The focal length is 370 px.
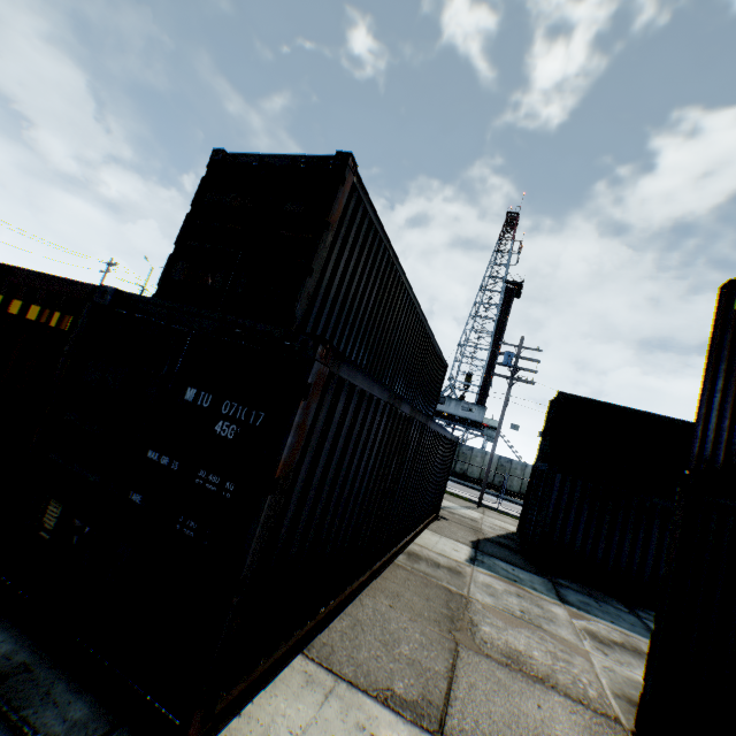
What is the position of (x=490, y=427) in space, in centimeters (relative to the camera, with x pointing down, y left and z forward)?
(656, -1357, 4078)

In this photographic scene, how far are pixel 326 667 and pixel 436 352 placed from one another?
1103cm

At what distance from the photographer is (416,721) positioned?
3.46 meters

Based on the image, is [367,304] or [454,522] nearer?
[367,304]

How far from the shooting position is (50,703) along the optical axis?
256 centimetres

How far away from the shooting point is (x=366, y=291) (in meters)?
6.83

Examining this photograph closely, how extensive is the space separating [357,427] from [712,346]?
5.27 m

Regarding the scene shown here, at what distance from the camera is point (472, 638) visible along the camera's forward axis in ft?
17.6

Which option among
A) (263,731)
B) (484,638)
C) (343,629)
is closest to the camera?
(263,731)

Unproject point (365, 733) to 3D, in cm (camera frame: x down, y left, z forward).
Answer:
(312, 2, 314)

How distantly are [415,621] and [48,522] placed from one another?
469 cm

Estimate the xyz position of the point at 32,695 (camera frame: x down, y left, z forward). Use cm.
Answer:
(229, 235, 258)

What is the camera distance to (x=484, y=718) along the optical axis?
3791mm

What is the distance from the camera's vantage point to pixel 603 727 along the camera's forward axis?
14.0ft

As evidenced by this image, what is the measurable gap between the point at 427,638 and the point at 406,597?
1.09m

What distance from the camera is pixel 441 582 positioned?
23.6ft

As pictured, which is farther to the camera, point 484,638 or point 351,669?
point 484,638

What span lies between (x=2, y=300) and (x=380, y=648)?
6085mm

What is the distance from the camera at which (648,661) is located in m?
4.54

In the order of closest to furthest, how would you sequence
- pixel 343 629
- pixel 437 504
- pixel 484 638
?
pixel 343 629 → pixel 484 638 → pixel 437 504

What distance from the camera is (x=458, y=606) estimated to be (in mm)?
6320

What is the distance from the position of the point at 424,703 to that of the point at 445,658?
1.03m

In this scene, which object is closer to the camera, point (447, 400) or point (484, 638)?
point (484, 638)
